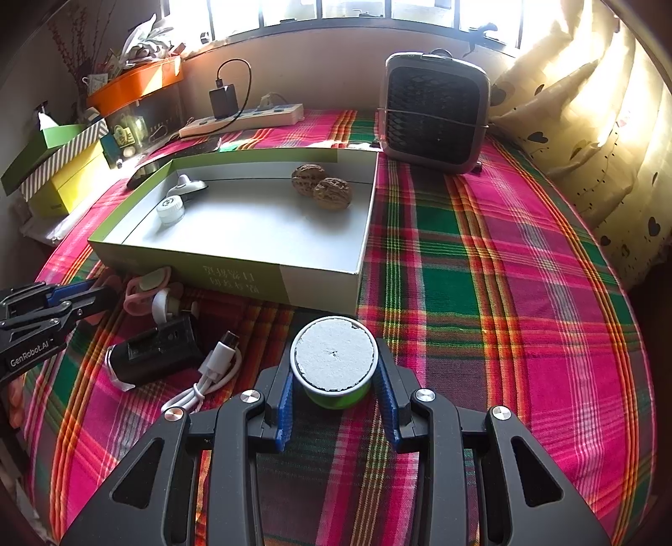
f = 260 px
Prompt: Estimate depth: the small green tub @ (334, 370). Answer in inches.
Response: 3.6 in

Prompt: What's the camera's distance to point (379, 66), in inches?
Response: 14.9 in

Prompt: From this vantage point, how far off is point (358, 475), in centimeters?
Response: 9.0 cm

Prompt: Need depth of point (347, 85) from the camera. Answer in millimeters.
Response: 423 mm

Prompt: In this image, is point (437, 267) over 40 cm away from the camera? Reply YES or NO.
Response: NO

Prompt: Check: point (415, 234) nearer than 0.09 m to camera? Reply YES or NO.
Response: NO

